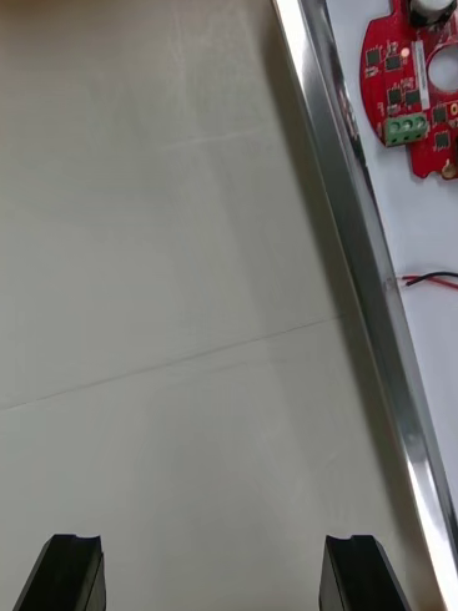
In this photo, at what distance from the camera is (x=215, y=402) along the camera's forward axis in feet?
0.79

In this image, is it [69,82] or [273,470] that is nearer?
[69,82]

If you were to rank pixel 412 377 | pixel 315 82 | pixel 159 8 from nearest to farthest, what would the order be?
pixel 315 82
pixel 159 8
pixel 412 377

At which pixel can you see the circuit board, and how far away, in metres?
[452,76], 0.208 metres

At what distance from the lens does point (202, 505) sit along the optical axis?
0.812 ft

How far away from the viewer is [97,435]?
0.794 feet

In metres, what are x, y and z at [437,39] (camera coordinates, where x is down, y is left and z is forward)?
(-0.109, -0.085, 0.204)

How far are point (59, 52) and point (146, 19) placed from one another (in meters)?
0.04

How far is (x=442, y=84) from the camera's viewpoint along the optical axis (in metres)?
0.21

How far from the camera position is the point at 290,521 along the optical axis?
248 millimetres

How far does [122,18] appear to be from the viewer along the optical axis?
0.22 meters

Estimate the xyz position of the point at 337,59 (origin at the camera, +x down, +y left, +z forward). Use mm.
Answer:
(-105, -46, 212)

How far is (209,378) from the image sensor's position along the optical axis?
237 millimetres

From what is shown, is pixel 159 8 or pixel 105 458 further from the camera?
pixel 105 458

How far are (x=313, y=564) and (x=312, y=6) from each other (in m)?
0.26

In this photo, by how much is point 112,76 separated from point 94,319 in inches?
4.35

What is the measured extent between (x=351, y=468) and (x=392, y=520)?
0.118ft

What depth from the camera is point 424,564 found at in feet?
0.82
